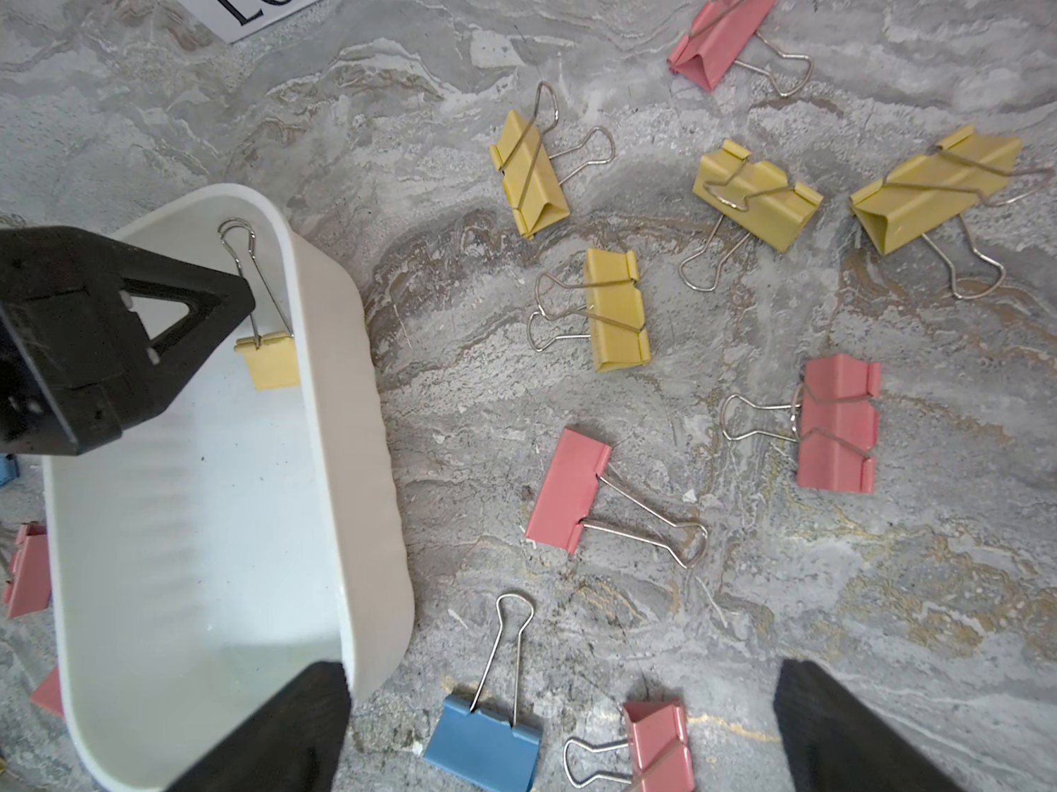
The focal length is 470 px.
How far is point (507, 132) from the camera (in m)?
0.239
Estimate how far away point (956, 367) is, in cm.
19.6
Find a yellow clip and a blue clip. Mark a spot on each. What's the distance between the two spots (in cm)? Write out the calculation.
Yellow clip: pixel (745, 189), depth ≈ 20.3 cm
Blue clip: pixel (482, 746), depth ≈ 22.2 cm
Gap in the image plane ≈ 26.3 cm
Depth gap = 22.2 - 20.3 = 1.9 cm
Distance = √(gap in the image plane² + depth gap²) = √(26.3² + 1.9²) = 26.4 cm
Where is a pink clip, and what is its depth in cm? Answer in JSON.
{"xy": [27, 591], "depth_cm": 30.6}
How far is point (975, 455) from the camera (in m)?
0.192
